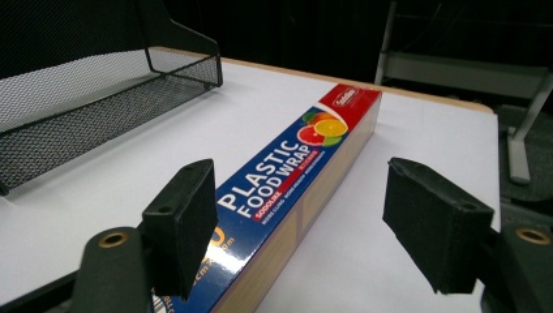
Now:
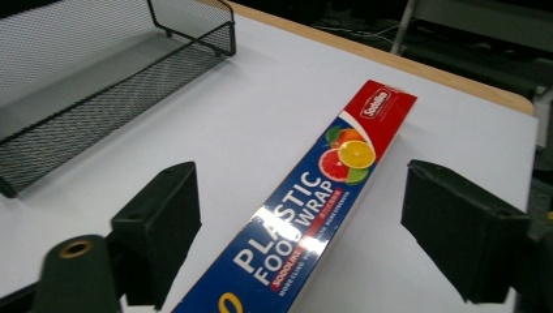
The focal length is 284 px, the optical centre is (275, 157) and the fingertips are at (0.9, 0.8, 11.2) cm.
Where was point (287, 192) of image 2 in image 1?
[268, 154]
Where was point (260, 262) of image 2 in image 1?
[242, 202]
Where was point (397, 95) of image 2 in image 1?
[364, 91]
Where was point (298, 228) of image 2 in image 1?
[278, 177]
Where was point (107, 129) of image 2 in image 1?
[104, 137]
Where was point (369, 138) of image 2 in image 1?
[341, 117]
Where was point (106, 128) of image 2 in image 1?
[103, 136]
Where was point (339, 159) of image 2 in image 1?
[315, 131]
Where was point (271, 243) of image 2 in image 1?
[253, 188]
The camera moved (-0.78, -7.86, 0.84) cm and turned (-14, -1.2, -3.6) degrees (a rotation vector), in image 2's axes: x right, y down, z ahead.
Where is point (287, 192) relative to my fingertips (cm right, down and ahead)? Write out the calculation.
In image 1: (268, 154)
Lens distortion: small
Without the rotation = (268, 154) rotated by (14, 1.2, 3.6) degrees = (276, 83)
Disparity in y = 83 - 192 = -109 px
Pixels from centre = 83 - 157 = -74 px
Depth = (focal length × move down - pixels from centre × move ahead) / disparity = (284 × (-7.86) - (-74) × 0.84) / (-109) = (-2232.24 - (-62.16)) / (-109) = -2170.08 / (-109) = 19.9 cm
Right of the camera = (x - centre x) × depth / focal length = (287 - 275) × 19.9 / 284 = 0.8 cm
Down from the camera = (y - centre y) × depth / focal length = (192 - 157) × 19.9 / 284 = 2.5 cm
From the fingertips = (right, down, depth) - fingertips = (0.8, 2.5, 19.9) - (0.9, 0.8, 11.2) = (-0.1, 1.7, 8.7) cm
Between the fingers? no
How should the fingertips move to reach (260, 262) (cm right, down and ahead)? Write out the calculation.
In image 1: (242, 202)
Lens distortion: small
Without the rotation = (242, 202) rotated by (14, 1.2, 3.6) degrees = (248, 130)
Disparity in y = 130 - 262 = -132 px
Pixels from centre = 130 - 157 = -27 px
Depth = (focal length × move down - pixels from centre × move ahead) / disparity = (284 × (-7.86) - (-27) × 0.84) / (-132) = (-2232.24 - (-22.68)) / (-132) = -2209.56 / (-132) = 16.7 cm
Right of the camera = (x - centre x) × depth / focal length = (260 - 275) × 16.7 / 284 = -0.9 cm
Down from the camera = (y - centre y) × depth / focal length = (262 - 157) × 16.7 / 284 = 6.2 cm
From the fingertips = (right, down, depth) - fingertips = (-0.9, 6.2, 16.7) - (0.9, 0.8, 11.2) = (-1.8, 5.4, 5.5) cm
Between the fingers? no
